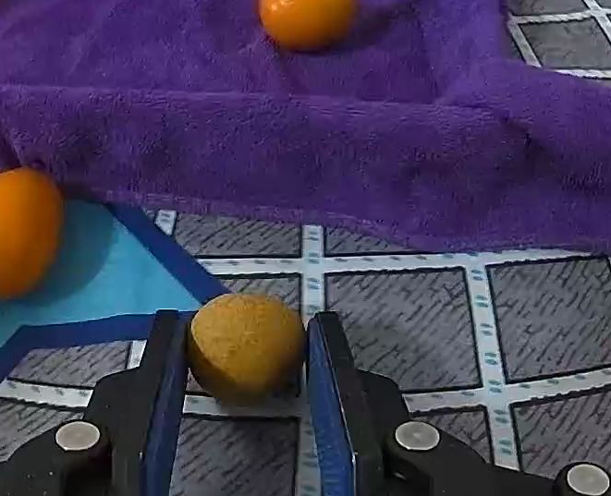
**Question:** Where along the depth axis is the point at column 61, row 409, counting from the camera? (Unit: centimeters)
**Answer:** 12.8

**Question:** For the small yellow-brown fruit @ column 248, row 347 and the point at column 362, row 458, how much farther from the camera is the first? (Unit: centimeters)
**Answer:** 3.2

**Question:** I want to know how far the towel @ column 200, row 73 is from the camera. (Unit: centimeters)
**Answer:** 19.1

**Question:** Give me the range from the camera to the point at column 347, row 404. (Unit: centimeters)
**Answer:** 8.7

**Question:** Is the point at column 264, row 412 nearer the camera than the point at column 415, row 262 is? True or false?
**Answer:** True

